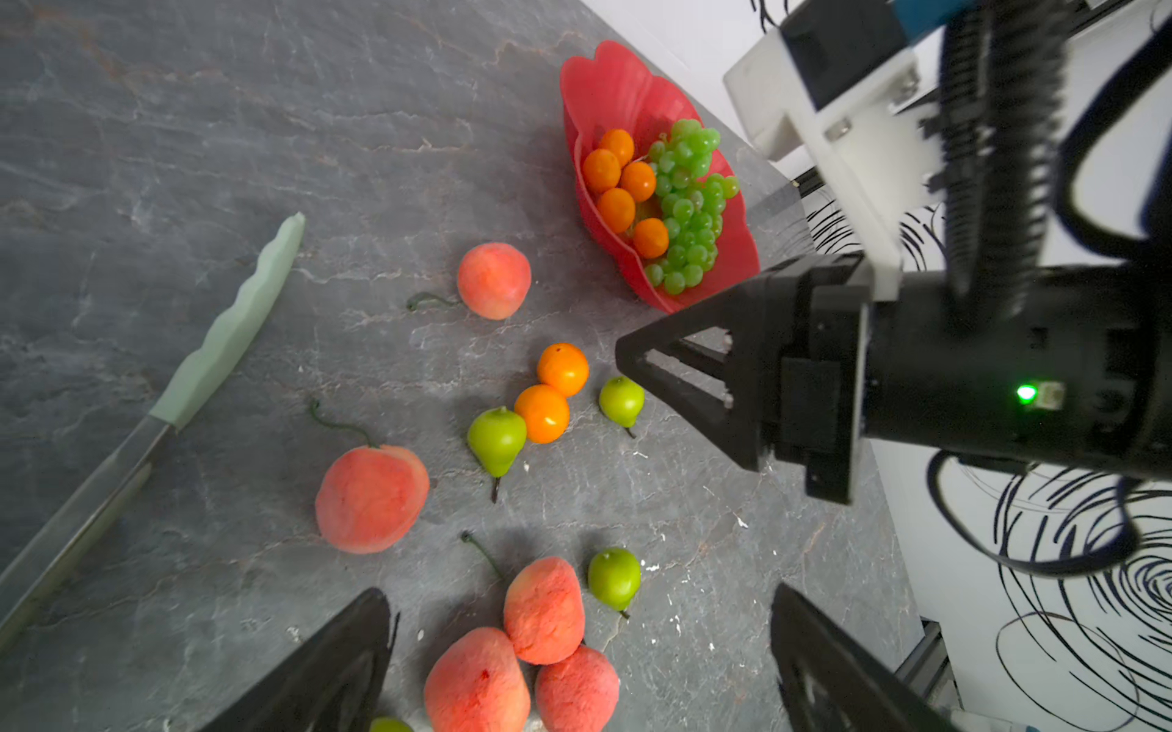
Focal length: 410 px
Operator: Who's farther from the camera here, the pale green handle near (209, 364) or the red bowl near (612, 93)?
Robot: The red bowl
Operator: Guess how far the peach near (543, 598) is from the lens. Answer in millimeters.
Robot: 192 millimeters
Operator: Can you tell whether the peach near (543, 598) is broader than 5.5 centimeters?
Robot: Nope
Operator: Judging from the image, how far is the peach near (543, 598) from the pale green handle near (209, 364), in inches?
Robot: 6.3 inches
